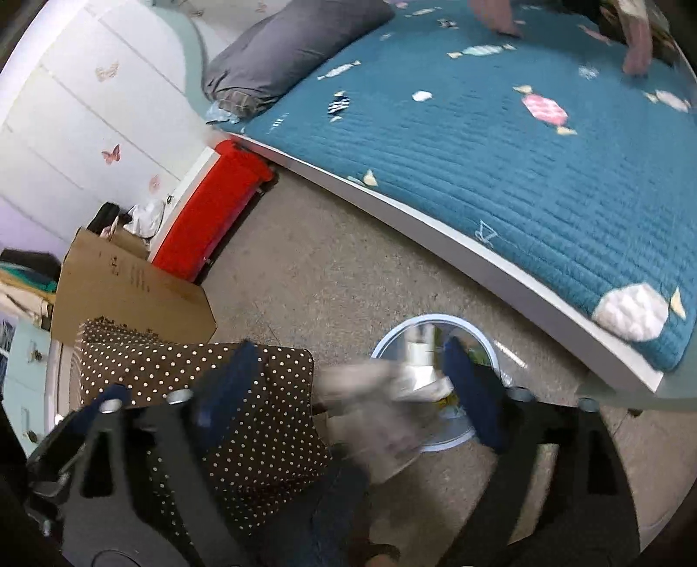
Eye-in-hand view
Need the camera-distance difference: pixel (170, 172) minus pixel (534, 210). (in cm)
101.0 cm
Need the camera-distance difference: pixel (265, 445) minus pixel (200, 427). (in cm)
16.5 cm
Need the camera-distance difference: pixel (333, 134) minus pixel (202, 402). (in cm)
49.1 cm
Quick one: depth of pixel (169, 279) in cm?
118.0 cm
